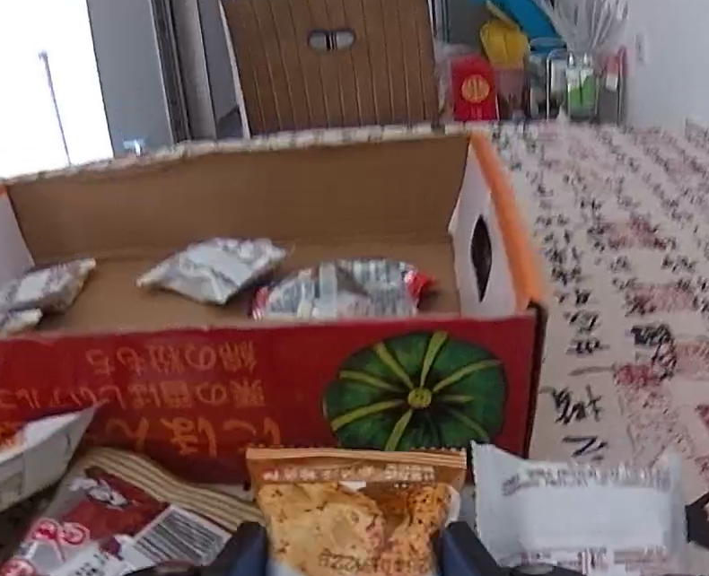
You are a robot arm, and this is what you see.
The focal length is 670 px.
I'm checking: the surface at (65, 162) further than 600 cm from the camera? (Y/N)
N
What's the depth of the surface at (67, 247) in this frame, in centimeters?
44.1 cm
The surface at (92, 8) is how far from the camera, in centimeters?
255.9 cm
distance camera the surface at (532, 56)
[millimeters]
2171 mm
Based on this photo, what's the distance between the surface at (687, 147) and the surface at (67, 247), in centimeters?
58.8 cm
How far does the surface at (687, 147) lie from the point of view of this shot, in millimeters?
626 mm
